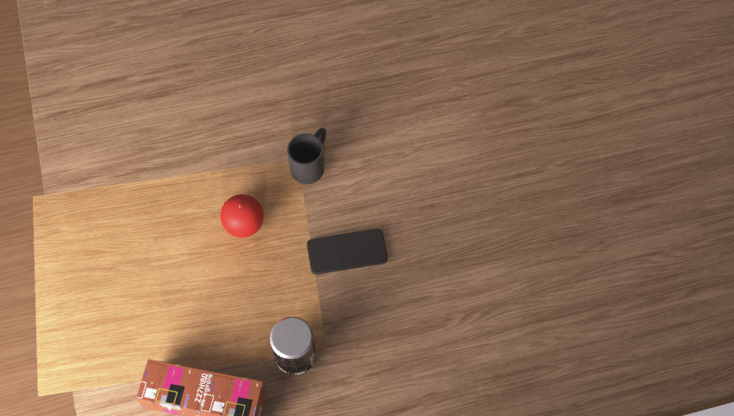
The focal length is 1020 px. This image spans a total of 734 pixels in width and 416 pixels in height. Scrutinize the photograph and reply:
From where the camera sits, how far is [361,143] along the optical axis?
1988mm

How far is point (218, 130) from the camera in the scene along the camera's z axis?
6.557ft

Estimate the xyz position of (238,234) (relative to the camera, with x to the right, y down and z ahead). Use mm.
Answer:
(-235, 48, 1859)

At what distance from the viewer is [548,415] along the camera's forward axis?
69.52 inches

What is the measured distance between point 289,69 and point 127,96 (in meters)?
0.328

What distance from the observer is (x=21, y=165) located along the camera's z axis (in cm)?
295.7

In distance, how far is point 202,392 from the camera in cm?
171.3

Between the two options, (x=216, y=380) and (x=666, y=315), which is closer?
(x=216, y=380)

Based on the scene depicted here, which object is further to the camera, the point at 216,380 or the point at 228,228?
the point at 228,228

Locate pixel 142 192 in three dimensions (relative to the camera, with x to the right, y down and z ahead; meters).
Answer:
(-0.430, -0.029, 1.941)

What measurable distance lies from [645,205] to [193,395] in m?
0.911

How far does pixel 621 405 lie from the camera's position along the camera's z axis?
1.774 metres

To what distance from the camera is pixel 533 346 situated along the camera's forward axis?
1.818 m

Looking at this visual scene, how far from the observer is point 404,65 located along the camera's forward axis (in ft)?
6.768

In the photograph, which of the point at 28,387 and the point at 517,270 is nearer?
the point at 517,270

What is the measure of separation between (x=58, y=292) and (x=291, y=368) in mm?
462

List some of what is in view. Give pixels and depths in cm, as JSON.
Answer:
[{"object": "mug", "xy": [306, 157], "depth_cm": 197.0}, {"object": "phone", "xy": [346, 251], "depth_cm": 188.3}]

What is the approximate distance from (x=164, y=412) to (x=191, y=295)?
0.710ft
